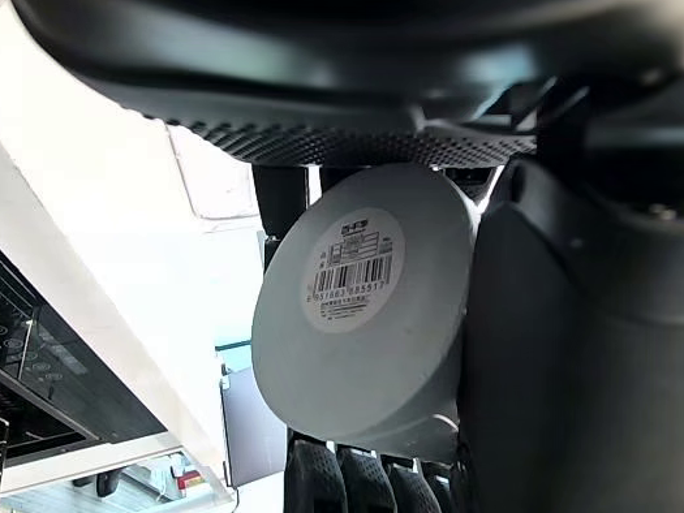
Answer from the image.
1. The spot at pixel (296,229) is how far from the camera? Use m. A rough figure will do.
0.11 m.
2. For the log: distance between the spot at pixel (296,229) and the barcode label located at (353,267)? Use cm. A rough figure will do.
3 cm.
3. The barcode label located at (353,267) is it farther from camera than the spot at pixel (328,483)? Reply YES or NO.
NO.
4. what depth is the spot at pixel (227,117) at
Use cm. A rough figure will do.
6 cm.
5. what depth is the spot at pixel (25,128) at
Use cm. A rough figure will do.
24 cm.
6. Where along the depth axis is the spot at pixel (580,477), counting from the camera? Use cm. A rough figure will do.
5 cm.
